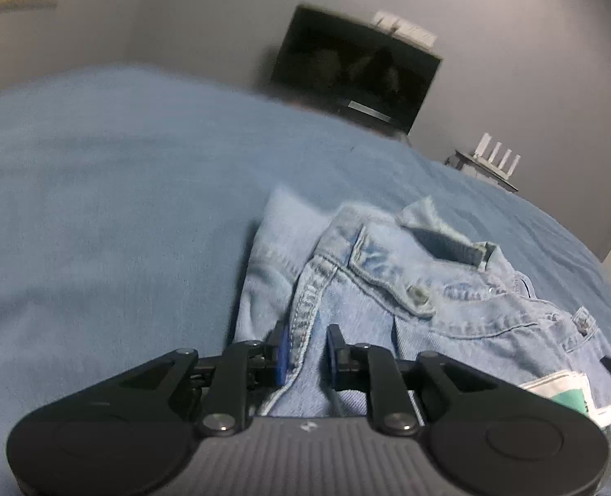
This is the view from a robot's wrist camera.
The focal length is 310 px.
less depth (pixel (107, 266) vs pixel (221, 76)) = pixel (107, 266)
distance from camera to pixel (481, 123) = 4.7ft
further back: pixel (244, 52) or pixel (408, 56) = pixel (244, 52)
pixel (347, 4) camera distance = 4.1ft
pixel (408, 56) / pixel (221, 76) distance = 3.3ft
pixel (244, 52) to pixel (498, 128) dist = 4.8ft
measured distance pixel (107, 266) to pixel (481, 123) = 6.0ft
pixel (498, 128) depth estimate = 4.6ft
